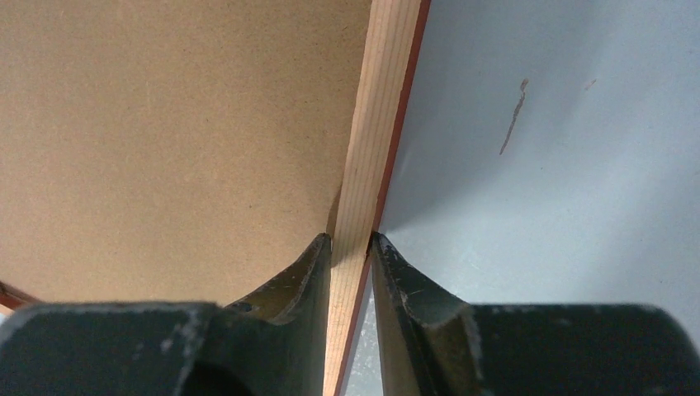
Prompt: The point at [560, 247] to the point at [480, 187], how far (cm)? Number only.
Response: 3.7

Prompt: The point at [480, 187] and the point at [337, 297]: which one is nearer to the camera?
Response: point at [480, 187]

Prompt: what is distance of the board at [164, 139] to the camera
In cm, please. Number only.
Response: 16.6

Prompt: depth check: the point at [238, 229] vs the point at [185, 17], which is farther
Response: point at [238, 229]

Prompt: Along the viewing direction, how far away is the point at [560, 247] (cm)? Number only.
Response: 13.2

